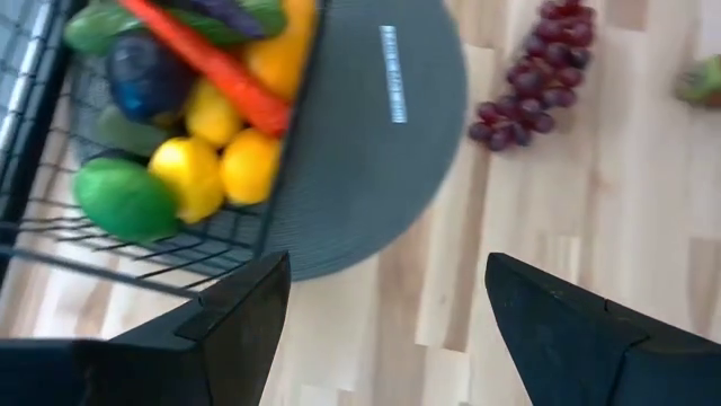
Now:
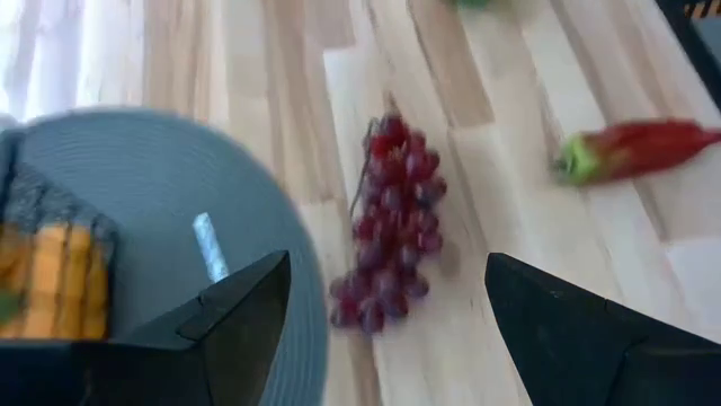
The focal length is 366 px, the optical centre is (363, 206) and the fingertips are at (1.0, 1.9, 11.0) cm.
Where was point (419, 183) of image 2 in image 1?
[579, 47]
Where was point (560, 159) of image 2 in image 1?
[689, 72]
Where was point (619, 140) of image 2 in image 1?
out of view
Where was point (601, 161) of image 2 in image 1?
out of view
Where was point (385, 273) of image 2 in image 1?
[533, 102]
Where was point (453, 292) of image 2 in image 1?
[561, 146]
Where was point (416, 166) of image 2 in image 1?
[580, 34]
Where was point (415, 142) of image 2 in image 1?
[585, 16]
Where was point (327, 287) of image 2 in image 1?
[469, 109]
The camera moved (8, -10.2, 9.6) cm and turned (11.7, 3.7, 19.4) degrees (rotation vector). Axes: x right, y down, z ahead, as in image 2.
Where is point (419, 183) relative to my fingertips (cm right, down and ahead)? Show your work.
In image 1: (579, 47)
Lens distortion: small
Without the rotation = (579, 47) rotated by (-11.7, -3.7, -19.4) degrees = (488, 81)
Disparity in y = 81 − 183 = -102 px
Pixels from centre = 81 − 206 = -125 px
Depth = (focal length × move down − pixels from centre × move ahead) / disparity = (366 × (-10.2) − (-125) × 9.6) / (-102) = (-3733.2 − (-1200)) / (-102) = -2533.2 / (-102) = 24.8 cm
Right of the camera = (x − centre x) × depth / focal length = (419 − 363) × 24.8 / 366 = 3.8 cm
Down from the camera = (y − centre y) × depth / focal length = (183 − 206) × 24.8 / 366 = -1.6 cm
Offset = (right, down, depth) − fingertips = (3.8, -1.6, 24.8) − (1.0, 1.9, 11.0) = (2.8, -3.5, 13.8) cm
Would the fingertips close on that exact spot? no
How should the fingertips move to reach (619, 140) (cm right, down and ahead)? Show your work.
In image 1: out of view, so can't triangulate
Estimated depth ≈ 25.7 cm
Right of the camera ≈ 18.2 cm
Down from the camera ≈ -4.7 cm
Offset = (right, down, depth) − fingertips = (18.2, -4.7, 25.7) − (1.0, 1.9, 11.0) = (17.2, -6.6, 14.7) cm
Would the fingertips close on that exact spot? no
